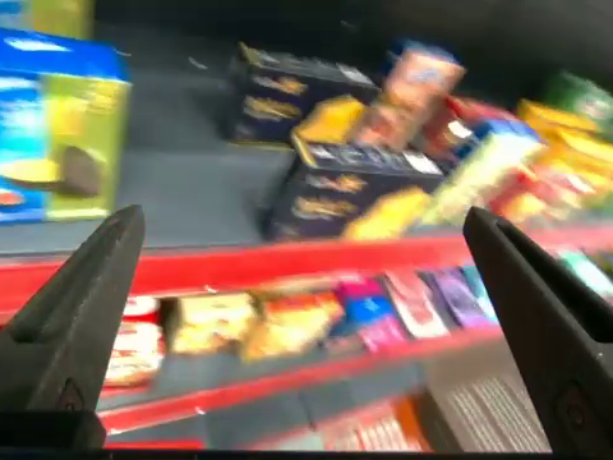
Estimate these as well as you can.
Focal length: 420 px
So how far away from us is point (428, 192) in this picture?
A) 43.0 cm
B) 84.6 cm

A

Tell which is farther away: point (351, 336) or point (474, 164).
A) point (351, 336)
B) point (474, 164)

A

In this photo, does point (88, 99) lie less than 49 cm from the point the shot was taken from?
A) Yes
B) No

A

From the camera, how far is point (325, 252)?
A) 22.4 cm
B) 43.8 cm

B

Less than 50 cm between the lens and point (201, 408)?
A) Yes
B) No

B

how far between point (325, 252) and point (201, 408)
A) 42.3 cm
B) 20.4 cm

A

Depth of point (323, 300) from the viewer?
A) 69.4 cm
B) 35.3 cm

A

